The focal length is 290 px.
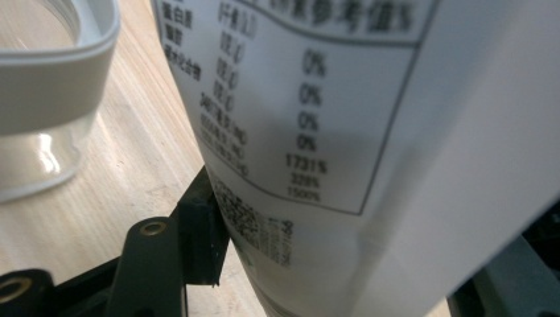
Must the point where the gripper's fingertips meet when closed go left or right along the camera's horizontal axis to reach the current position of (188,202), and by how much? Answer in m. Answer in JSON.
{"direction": "left", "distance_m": 0.034}

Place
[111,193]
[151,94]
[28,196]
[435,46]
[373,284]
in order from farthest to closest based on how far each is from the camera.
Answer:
[151,94]
[111,193]
[28,196]
[373,284]
[435,46]

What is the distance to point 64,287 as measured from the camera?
65 millimetres

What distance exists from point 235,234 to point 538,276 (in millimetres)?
66

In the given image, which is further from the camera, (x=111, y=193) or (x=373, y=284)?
(x=111, y=193)

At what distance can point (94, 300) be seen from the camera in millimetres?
64

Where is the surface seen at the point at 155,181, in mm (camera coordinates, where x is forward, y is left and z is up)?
(180, 78, -15)

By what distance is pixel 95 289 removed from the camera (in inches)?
2.69

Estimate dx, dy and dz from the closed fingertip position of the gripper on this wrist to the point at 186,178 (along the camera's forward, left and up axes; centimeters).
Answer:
(8.1, 7.1, -0.7)

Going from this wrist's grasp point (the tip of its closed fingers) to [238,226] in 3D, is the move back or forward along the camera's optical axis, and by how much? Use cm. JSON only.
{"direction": "back", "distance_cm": 4.3}

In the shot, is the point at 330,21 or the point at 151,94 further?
the point at 151,94

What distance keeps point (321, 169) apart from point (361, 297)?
4.0 cm

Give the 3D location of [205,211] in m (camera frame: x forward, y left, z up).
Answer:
(0.077, 0.020, -0.014)

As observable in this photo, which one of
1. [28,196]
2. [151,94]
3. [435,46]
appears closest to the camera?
[435,46]

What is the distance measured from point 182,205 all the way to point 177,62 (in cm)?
4.1

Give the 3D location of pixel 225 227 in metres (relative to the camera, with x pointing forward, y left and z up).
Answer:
(0.088, 0.017, -0.021)

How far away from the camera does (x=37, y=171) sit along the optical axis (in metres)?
0.145

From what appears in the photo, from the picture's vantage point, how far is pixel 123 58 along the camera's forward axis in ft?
0.667

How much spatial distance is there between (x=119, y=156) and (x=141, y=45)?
0.317ft

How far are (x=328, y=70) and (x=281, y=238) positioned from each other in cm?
3.8

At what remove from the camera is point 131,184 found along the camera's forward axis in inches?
6.72

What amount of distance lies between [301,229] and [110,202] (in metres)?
0.143

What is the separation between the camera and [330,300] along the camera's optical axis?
0.239 ft

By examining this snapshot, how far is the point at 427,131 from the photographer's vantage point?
40 millimetres

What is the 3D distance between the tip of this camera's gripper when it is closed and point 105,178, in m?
0.120

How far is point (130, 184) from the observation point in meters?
0.170

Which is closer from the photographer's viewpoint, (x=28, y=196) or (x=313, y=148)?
(x=313, y=148)
